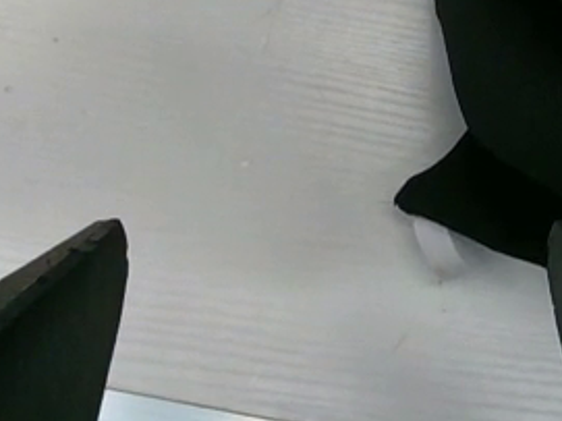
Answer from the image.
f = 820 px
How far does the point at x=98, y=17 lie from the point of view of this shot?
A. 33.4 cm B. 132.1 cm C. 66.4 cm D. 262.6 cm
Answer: A
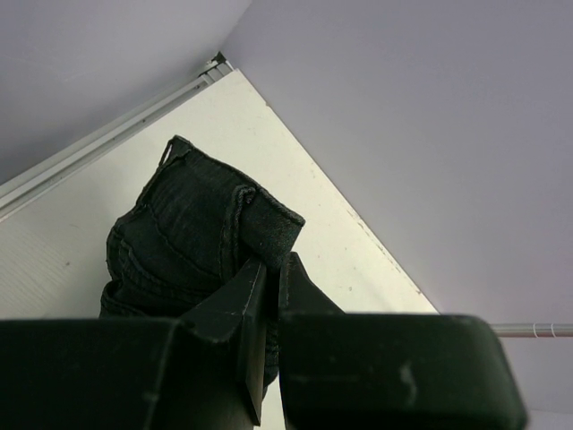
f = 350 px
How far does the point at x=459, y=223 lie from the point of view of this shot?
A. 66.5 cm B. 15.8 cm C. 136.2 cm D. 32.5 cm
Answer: A
